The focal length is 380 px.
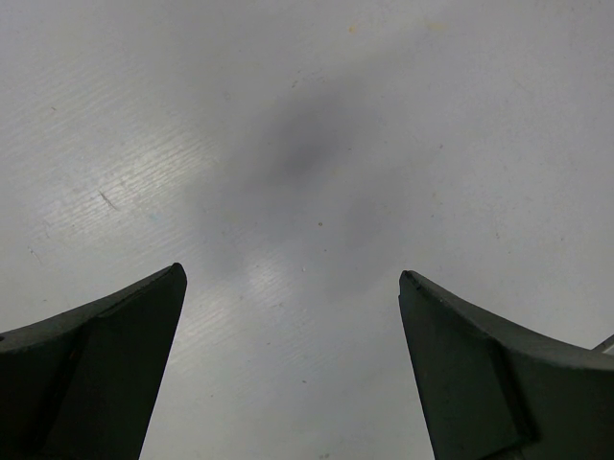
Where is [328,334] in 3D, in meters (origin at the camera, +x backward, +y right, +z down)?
(-0.331, 0.020, 0.090)

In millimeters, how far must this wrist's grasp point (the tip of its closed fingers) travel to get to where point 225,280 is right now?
165

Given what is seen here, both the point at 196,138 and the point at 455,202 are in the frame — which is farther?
the point at 455,202

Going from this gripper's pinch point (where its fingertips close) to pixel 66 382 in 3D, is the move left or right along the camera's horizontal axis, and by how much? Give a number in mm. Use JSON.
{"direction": "left", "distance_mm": 44}

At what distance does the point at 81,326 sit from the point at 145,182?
21.0 cm

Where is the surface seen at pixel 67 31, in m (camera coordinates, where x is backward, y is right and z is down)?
(-0.247, -0.158, -0.134)

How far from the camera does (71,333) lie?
81mm

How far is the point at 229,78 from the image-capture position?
0.273 m

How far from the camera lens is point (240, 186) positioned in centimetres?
29.0

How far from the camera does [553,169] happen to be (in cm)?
34.8

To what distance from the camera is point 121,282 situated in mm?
285

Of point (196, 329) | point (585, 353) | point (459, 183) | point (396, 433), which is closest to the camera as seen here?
point (585, 353)

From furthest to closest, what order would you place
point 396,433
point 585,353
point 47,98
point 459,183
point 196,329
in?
point 396,433 → point 459,183 → point 196,329 → point 47,98 → point 585,353

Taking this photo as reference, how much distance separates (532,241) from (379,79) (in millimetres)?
216

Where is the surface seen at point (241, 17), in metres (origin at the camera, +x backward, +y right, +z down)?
(-0.267, -0.046, -0.154)

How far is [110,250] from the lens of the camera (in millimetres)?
279

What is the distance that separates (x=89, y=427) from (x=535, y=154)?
15.07 inches

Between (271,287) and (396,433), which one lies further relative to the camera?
(396,433)

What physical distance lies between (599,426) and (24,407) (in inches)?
3.64

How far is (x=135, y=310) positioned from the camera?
10.7 cm

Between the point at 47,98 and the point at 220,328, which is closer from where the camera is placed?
the point at 47,98

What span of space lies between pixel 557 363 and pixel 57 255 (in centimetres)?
30.7

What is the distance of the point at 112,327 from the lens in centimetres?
9.5

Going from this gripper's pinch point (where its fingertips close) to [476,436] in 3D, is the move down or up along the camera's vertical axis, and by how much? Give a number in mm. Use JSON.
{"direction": "down", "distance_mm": 27}

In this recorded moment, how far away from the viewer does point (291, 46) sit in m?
0.278

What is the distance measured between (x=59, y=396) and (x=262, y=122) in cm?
24.0

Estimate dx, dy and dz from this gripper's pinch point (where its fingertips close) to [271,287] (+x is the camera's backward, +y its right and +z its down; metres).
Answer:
(-0.162, -0.023, 0.028)
